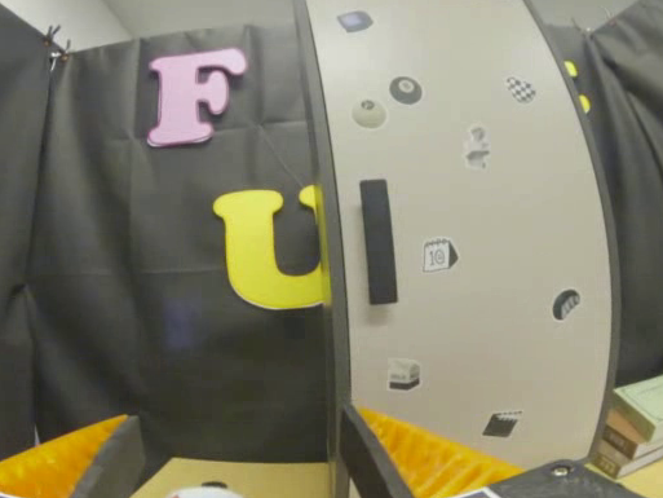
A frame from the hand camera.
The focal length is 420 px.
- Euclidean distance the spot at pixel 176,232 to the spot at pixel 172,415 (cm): 56.8
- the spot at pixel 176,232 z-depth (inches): 39.6
